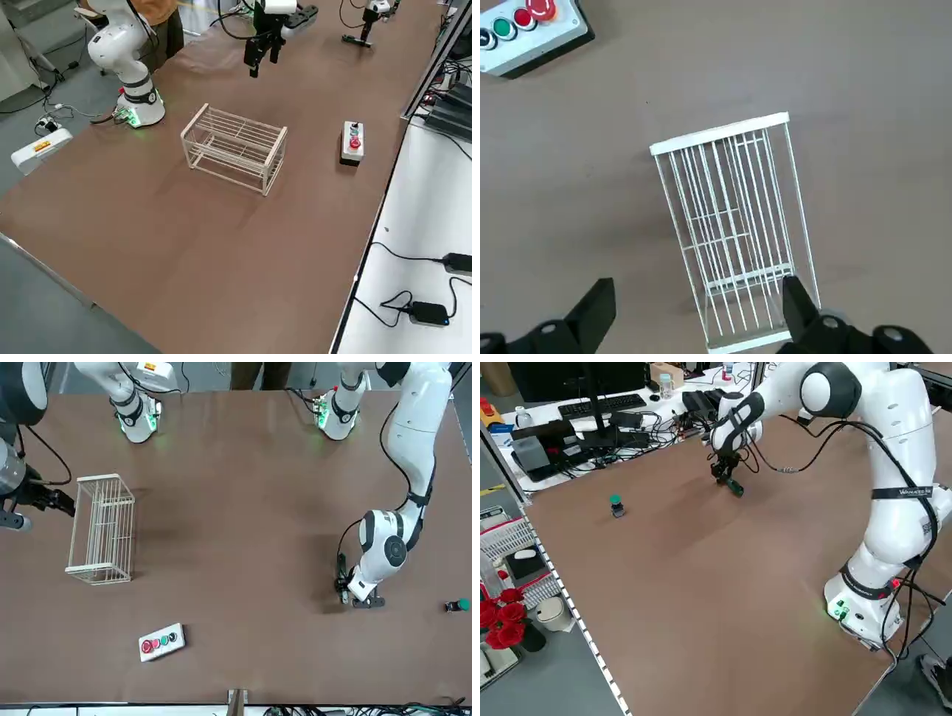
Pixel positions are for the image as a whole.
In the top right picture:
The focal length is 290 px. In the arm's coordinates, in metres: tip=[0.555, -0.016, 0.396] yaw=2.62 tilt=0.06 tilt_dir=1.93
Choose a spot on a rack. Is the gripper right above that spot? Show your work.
Rack: pixel (731, 229)
Where the gripper would land: (704, 176)
Offset right in the image: about 0.050 m
Offset up in the image: about -0.103 m
Image right, in the arm's axes = (cos(yaw), sin(yaw)) = (cos(2.62), sin(2.62)) = (-0.867, 0.498)
Image up, in the arm's axes = (-sin(yaw), cos(yaw)) = (-0.498, -0.867)
Move = offset right * image right + offset up * image up = 0.050 * (-0.867, 0.498) + (-0.103) * (-0.498, -0.867) = (0.008, 0.114) m
Goal = tip + move = (0.555, -0.016) + (0.008, 0.114) = (0.563, 0.098) m
Distance to move = sqrt(0.008^2 + 0.114^2) = 0.114 m
Lined up (within 0.02 m)? 0.114 >= 0.02, so no
